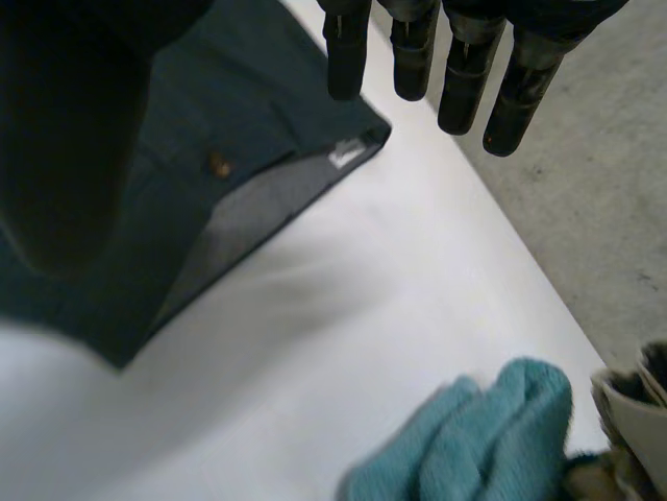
Prompt: Of point (x=146, y=165) and point (x=348, y=276), which one is farther from the camera?
(A) point (x=146, y=165)
(B) point (x=348, y=276)
Response: B

Prompt: Of point (x=146, y=461) and point (x=484, y=337), which one is farther from the camera?
(A) point (x=484, y=337)
(B) point (x=146, y=461)
Response: A

Prompt: Of point (x=281, y=481) and point (x=474, y=219), which one is farther from the camera?
(A) point (x=474, y=219)
(B) point (x=281, y=481)
Response: A

Prompt: Depth of point (x=22, y=439) from the viewer?
(A) 0.160 m
(B) 0.297 m
(C) 0.551 m
Response: A

